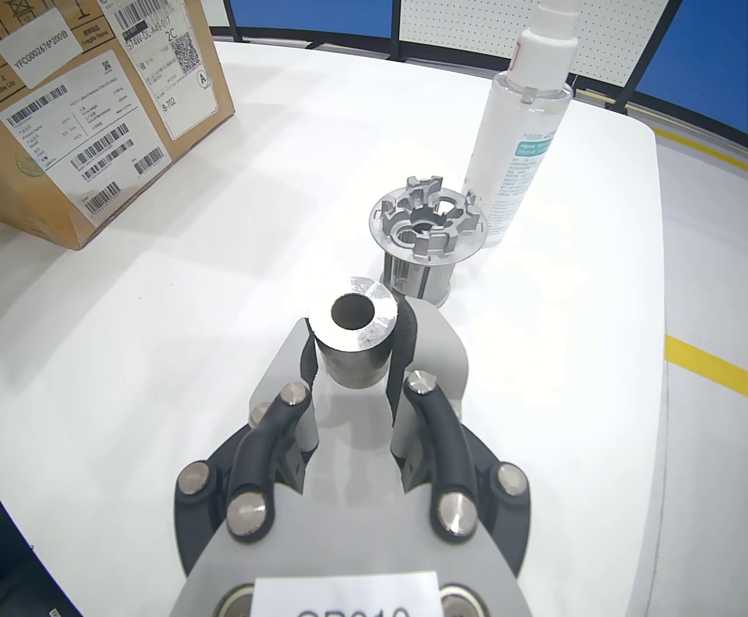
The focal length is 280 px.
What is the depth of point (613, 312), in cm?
17.0
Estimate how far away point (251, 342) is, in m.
0.169
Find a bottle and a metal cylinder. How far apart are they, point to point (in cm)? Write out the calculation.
Bottle: at (528, 97), depth: about 12.1 cm
Metal cylinder: at (354, 315), depth: about 12.2 cm
Gap across the image: about 12.8 cm
Depth gap = 12.2 - 12.1 = 0.1 cm
Distance = sqrt(gap across the image^2 + depth gap^2) = sqrt(12.8^2 + 0.1^2) = 12.8 cm
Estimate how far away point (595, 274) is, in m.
0.186
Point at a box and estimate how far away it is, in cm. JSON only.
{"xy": [110, 89], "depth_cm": 19.1}
